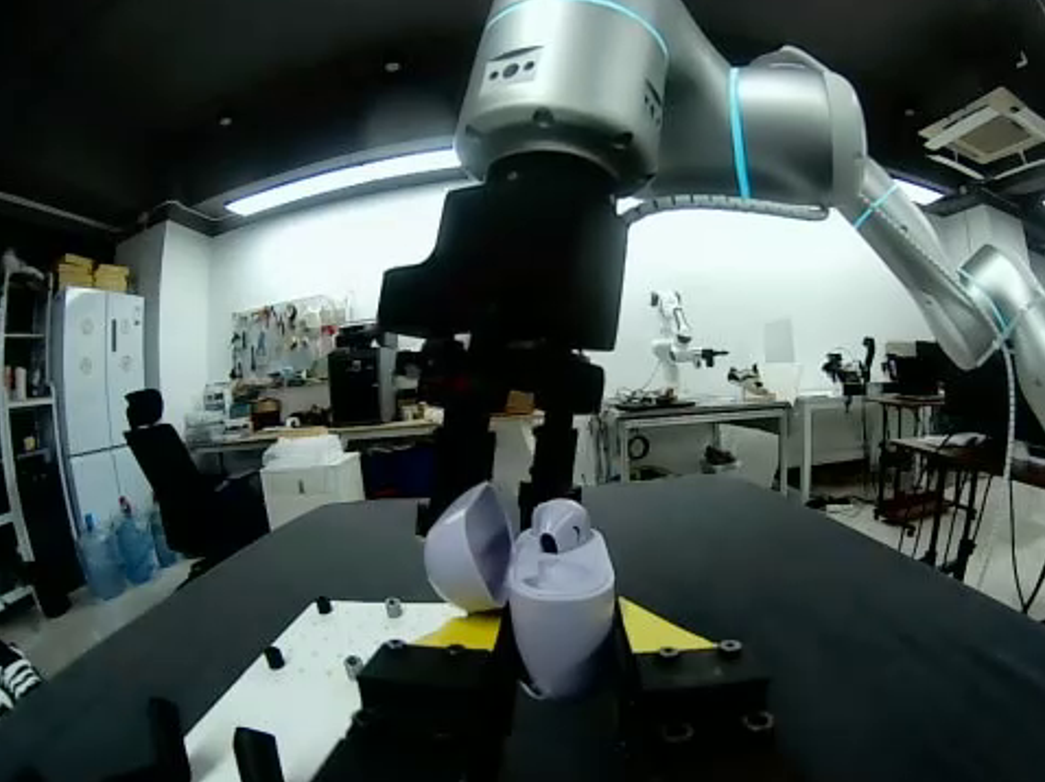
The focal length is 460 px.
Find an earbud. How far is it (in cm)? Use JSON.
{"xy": [560, 523], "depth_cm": 11.1}
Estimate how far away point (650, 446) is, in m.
3.08
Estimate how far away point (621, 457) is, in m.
2.38
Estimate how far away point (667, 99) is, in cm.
21.1
